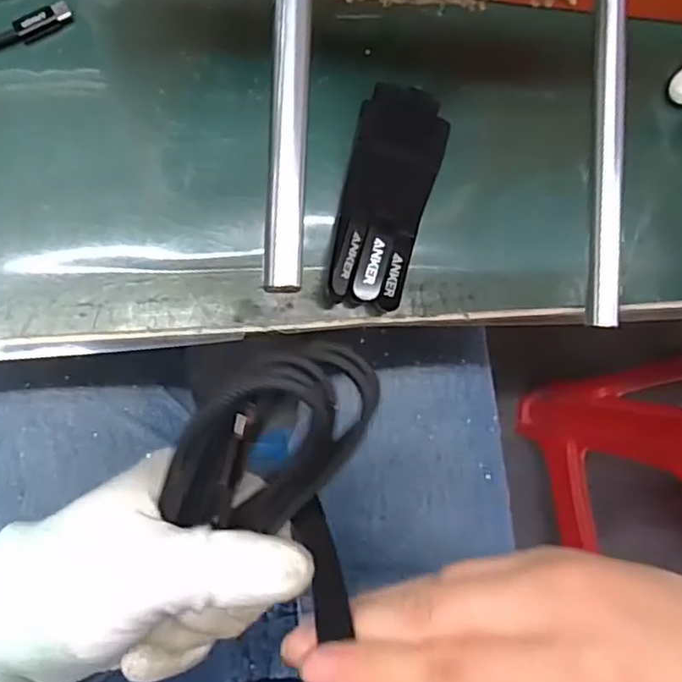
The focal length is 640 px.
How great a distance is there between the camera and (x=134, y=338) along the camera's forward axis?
10.93 inches

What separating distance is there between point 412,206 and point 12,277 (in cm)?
18.4

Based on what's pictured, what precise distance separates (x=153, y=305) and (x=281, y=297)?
2.28 inches

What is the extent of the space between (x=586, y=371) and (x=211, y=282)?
868 mm

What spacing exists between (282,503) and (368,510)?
11.46 inches

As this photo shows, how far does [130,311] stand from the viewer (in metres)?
0.28

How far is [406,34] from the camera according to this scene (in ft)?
1.02

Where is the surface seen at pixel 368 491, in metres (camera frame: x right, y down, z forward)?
(0.020, 0.112, 0.487)

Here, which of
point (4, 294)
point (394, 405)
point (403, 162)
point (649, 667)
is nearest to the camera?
point (649, 667)

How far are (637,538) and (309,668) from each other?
1.30 meters

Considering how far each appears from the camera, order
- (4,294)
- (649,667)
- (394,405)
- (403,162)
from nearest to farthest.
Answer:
(649,667)
(4,294)
(403,162)
(394,405)

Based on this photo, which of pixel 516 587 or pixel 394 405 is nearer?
pixel 516 587

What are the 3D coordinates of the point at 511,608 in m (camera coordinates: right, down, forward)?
(0.046, 0.072, 0.180)

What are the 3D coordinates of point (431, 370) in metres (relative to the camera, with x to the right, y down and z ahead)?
(0.073, 0.023, 0.526)

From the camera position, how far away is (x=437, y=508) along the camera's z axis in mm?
483

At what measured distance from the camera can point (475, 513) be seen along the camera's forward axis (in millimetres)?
497

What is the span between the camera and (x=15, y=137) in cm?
27.6

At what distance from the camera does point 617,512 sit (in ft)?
4.43

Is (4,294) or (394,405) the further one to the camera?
(394,405)

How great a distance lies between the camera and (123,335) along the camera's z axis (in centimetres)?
27.7

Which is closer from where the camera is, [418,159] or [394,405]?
[418,159]

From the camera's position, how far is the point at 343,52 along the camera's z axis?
0.30 m

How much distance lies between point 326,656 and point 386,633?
1.9cm
